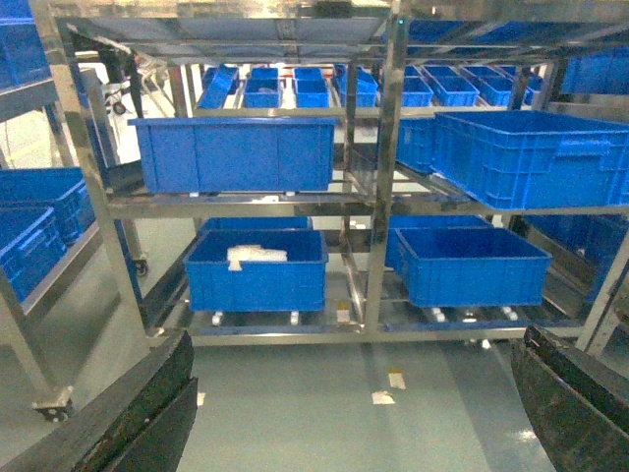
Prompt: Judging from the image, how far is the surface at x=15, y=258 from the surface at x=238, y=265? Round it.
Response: 56 cm

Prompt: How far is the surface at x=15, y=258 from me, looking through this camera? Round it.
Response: 102 cm

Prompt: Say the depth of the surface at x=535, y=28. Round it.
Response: 87 cm

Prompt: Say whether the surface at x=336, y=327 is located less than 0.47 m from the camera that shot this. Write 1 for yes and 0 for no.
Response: 0

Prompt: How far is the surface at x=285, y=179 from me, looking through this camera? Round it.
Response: 95 cm

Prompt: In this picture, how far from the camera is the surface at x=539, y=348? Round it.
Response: 9 cm

